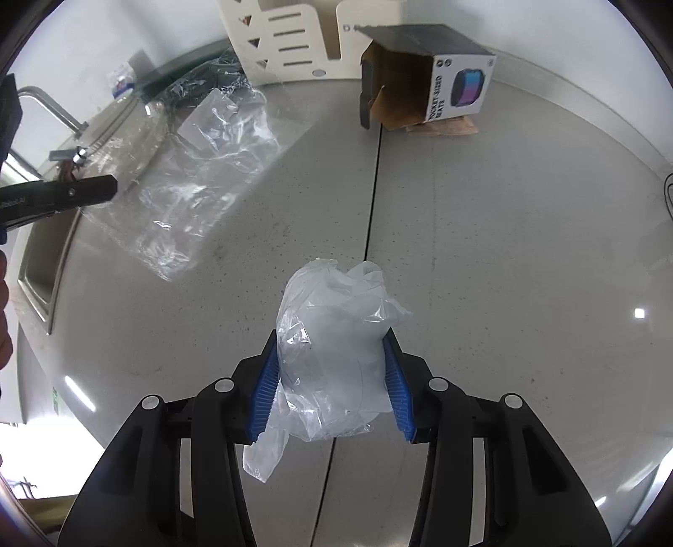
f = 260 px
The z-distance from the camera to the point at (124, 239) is 23.4 cm.
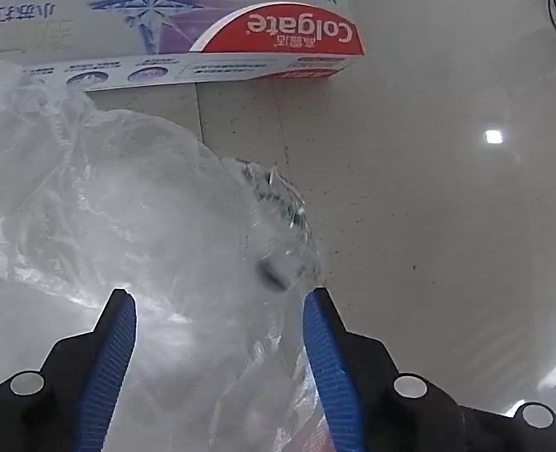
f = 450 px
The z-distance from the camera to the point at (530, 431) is 6.7 cm.
